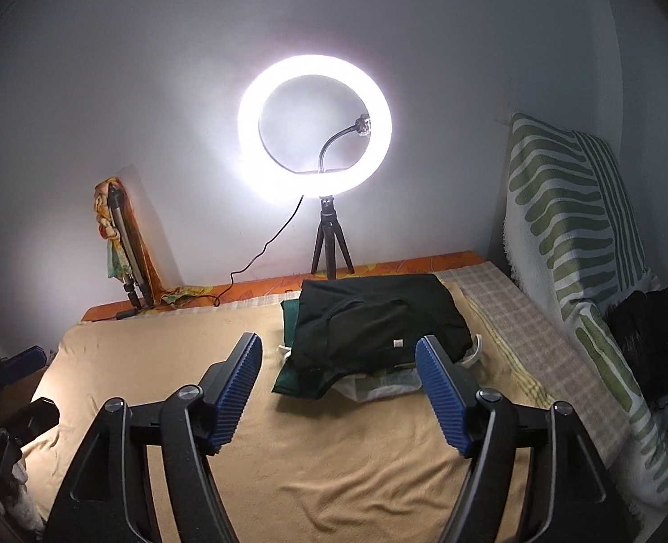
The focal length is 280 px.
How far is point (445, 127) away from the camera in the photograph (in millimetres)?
520

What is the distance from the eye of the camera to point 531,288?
0.53 metres

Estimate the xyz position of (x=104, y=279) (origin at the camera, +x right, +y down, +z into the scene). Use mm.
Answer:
(-632, 25, 564)

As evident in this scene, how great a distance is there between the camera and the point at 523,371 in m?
0.35

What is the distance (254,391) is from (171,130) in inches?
20.16

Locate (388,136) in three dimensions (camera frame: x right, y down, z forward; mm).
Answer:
(85, -213, 395)

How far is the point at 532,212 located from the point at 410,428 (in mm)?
545

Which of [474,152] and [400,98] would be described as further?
[474,152]

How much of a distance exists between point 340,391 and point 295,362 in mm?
77

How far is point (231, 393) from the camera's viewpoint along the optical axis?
0.238ft

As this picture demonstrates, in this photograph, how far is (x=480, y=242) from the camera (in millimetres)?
702

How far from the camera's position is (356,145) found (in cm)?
45.7

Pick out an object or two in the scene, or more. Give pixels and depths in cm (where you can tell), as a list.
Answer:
- black garment (379,330): 38.3 cm
- lit ring light (314,128)
- green-striped cushion (572,235): 43.1 cm

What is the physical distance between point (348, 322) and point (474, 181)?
19.24 inches

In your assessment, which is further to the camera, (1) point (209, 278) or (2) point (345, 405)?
(1) point (209, 278)

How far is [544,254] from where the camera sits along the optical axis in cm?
50.8

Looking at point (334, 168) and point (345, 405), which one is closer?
point (345, 405)

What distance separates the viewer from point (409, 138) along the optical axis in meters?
0.52
